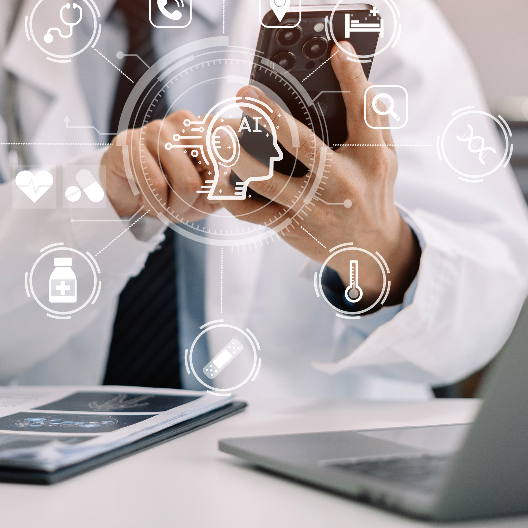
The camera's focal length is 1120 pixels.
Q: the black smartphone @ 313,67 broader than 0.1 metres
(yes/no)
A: no
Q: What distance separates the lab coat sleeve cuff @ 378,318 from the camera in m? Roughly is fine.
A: roughly 0.93 metres
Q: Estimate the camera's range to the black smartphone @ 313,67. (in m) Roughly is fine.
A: roughly 0.82 metres
